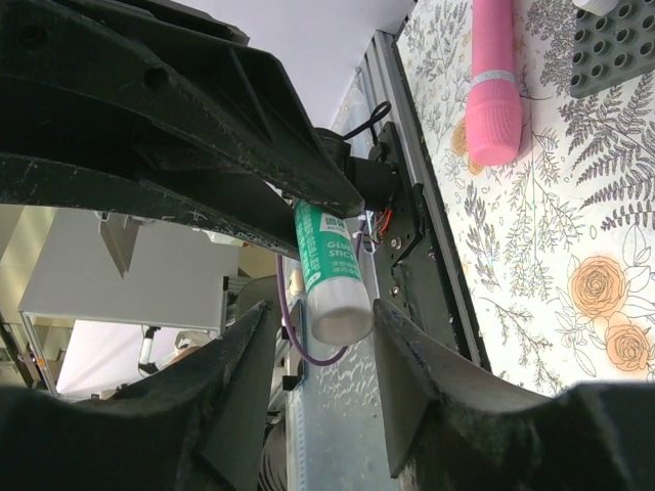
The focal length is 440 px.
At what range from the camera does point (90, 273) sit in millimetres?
2327

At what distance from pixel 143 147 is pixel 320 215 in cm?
7.4

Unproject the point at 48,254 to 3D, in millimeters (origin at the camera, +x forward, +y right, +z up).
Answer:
(2312, -1471, -46)

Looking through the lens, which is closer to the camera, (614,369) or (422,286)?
(614,369)

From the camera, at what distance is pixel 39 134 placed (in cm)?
14.8

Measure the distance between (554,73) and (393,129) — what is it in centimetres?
25.6

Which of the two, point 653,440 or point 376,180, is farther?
point 376,180

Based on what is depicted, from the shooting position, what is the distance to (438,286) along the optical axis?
44.3 cm

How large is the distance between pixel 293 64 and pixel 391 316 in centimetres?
71.9

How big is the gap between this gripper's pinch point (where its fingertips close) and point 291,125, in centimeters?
7.7

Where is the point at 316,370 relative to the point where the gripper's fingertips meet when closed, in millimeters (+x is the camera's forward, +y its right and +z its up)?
(605, -17, -194)

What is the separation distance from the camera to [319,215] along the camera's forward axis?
0.161 m

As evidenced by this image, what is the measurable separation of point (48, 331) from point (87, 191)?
13.824 feet

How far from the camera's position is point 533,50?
0.363 meters

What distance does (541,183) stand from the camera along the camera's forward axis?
1.101 ft

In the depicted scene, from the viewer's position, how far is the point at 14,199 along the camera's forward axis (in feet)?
0.479

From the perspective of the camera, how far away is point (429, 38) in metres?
0.540

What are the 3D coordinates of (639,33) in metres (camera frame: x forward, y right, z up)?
(0.265, 0.187, 0.128)

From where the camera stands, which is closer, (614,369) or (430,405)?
(430,405)

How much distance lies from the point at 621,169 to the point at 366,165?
0.298 m

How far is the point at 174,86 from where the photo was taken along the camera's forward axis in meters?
0.138

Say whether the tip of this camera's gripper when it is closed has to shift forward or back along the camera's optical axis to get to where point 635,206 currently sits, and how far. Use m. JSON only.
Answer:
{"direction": "forward", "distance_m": 0.113}

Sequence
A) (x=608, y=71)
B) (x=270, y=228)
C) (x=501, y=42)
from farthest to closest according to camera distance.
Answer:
(x=501, y=42), (x=608, y=71), (x=270, y=228)

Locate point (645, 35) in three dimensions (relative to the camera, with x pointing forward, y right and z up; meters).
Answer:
(0.261, 0.188, 0.124)

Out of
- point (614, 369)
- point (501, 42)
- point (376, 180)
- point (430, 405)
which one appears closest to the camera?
point (430, 405)

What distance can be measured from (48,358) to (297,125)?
436.3cm

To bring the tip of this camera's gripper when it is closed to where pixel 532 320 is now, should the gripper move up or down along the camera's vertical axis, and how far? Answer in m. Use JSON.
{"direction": "down", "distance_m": 0.035}
